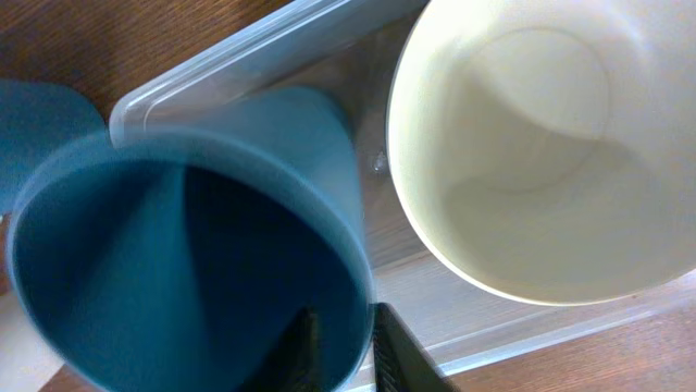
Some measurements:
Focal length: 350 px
Query: From the camera's view, to sweep the blue cup near (49, 115) away from the gripper, do you sweep to the right?
Result: No
Query: Suppose the arm on whichever side of the frame is closer handles the blue cup near (49, 115). Is that the right-side arm?
Result: No
